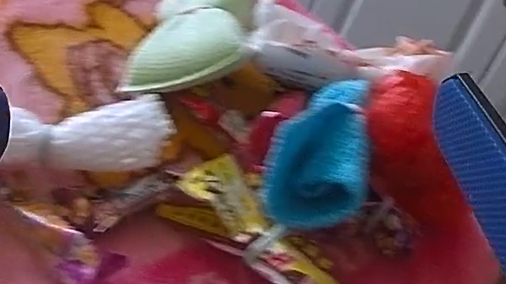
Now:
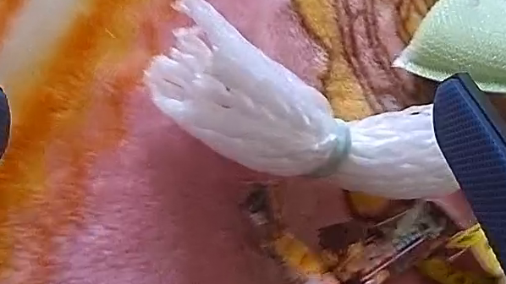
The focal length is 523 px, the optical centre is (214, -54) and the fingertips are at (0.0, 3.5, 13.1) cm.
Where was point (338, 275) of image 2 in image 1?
[71, 220]
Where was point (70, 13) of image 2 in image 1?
out of view
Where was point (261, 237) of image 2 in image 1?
[4, 200]
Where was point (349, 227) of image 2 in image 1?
[70, 188]
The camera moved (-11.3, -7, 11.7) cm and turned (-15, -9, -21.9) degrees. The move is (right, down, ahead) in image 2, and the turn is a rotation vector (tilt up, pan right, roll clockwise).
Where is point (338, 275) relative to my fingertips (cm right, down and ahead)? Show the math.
Same point in image 1: (71, 220)
Lens distortion: too large to triangulate
Estimated depth ≈ 15.3 cm
Right of the camera ≈ 4.3 cm
Down from the camera ≈ 11.6 cm
From the fingertips = (right, down, depth) − fingertips = (4.3, 11.6, 15.3) − (0.0, 3.5, 13.1) = (4.3, 8.1, 2.2) cm
If I closed now, would that point be between the fingertips? no
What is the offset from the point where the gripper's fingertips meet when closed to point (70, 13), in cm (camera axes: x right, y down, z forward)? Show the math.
Same point in image 1: out of view, so can't triangulate
Estimated depth ≈ 17.9 cm
Right of the camera ≈ -5.1 cm
Down from the camera ≈ 2.4 cm
From the fingertips = (right, down, depth) − fingertips = (-5.1, 2.4, 17.9) − (0.0, 3.5, 13.1) = (-5.1, -1.1, 4.8) cm
If I closed now, would that point be between the fingertips? no
